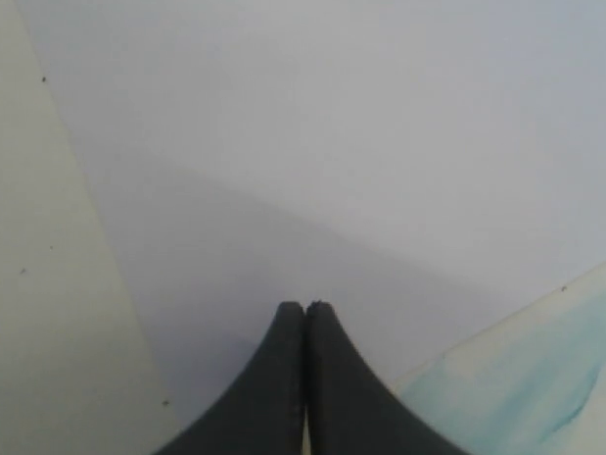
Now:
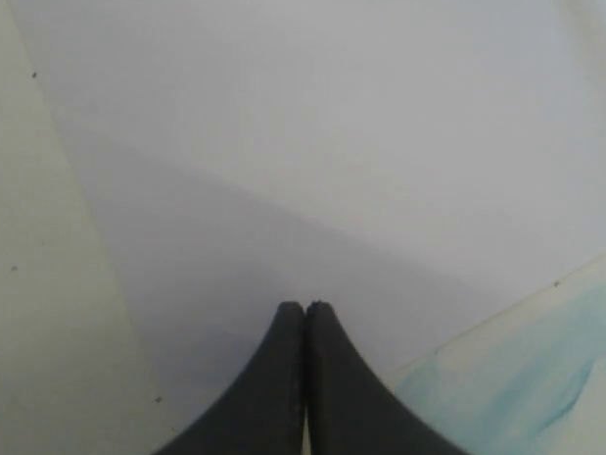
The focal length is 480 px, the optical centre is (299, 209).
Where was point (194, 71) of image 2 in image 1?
[201, 74]
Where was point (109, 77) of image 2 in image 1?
[117, 81]
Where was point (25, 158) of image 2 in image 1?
[34, 160]
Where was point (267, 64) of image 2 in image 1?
[274, 68]
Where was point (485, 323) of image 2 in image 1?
[492, 327]
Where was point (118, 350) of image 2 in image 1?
[125, 353]
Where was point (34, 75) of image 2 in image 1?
[44, 79]
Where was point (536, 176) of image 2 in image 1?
[542, 181]
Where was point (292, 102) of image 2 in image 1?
[298, 106]
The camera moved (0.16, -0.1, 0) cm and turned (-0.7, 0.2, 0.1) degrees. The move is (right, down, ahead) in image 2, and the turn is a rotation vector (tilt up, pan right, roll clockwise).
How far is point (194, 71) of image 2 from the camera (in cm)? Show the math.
Match in image 1: (201, 74)
Lens distortion: small
With the camera's turn undone = (201, 74) rotated by (0.7, -0.2, -0.1) degrees = (199, 68)
Shift in x = 199 − 194 = 5 px, too small to triangulate
Estimated depth ≈ 15.2 cm
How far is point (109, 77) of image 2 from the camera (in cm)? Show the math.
Match in image 1: (117, 81)
Lens distortion: small
With the camera's turn undone = (117, 81) rotated by (0.7, -0.2, -0.1) degrees = (114, 75)
Shift in x = 114 − 109 = 5 px, too small to triangulate
Estimated depth ≈ 14.4 cm
